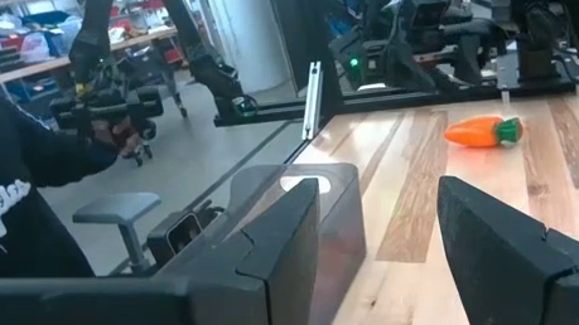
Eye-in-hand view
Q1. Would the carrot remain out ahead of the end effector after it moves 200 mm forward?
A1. yes

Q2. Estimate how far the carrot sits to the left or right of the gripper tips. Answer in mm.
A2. 166 right

